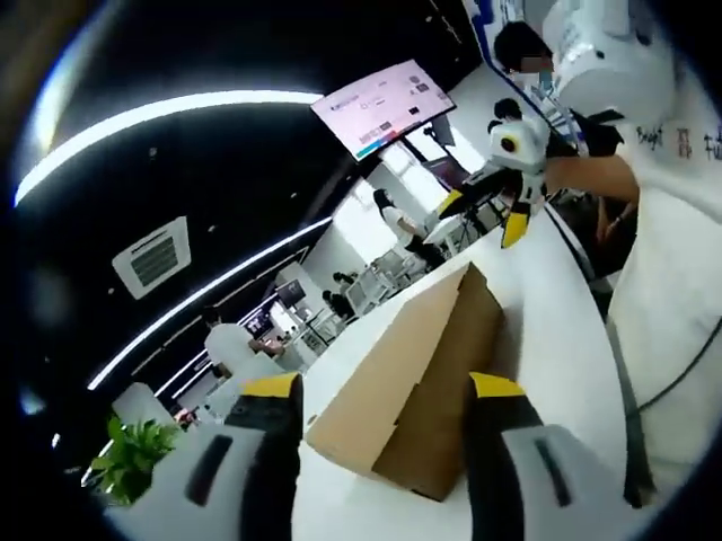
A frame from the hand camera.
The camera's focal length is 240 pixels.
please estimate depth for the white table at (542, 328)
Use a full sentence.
Along the camera's viewing axis, the white table at (542, 328) is 23.3 centimeters out.

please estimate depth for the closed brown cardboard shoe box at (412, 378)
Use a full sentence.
Along the camera's viewing axis, the closed brown cardboard shoe box at (412, 378) is 19.5 centimeters out.

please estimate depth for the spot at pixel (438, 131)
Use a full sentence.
Along the camera's viewing axis, the spot at pixel (438, 131) is 148.2 centimeters out.

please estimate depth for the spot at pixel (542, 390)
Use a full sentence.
Along the camera's viewing axis, the spot at pixel (542, 390) is 16.6 centimeters out.

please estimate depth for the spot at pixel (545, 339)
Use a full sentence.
Along the camera's viewing axis, the spot at pixel (545, 339) is 21.5 centimeters out.

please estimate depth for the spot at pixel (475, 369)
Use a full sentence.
Along the camera's viewing axis, the spot at pixel (475, 369) is 23.2 centimeters out.

